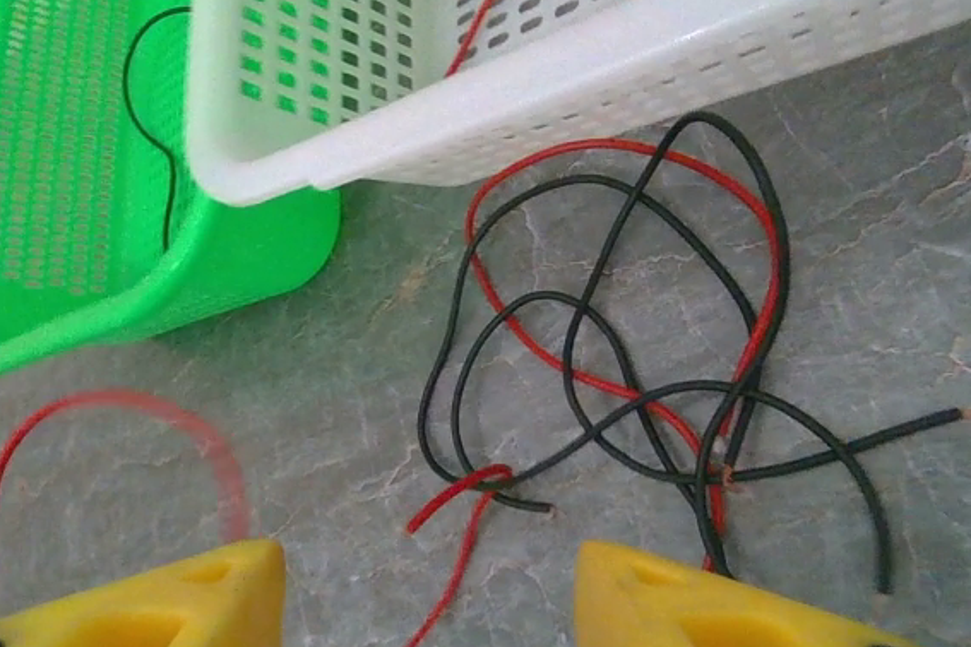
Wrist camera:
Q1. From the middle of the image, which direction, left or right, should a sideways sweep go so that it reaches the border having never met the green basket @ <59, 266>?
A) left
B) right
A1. B) right

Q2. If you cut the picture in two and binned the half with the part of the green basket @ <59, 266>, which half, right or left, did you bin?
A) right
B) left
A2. B) left

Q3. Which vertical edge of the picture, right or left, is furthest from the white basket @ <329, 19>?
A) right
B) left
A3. A) right

